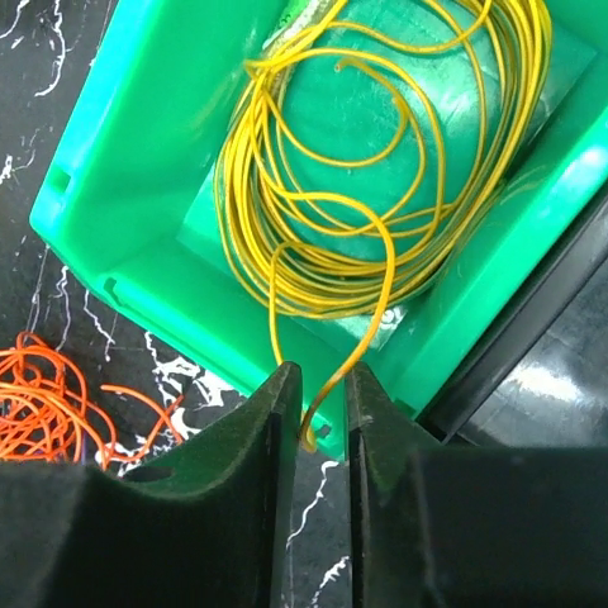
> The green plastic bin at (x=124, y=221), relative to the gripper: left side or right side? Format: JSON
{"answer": "left"}
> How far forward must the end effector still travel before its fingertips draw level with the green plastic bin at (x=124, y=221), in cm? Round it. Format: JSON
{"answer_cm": 6}
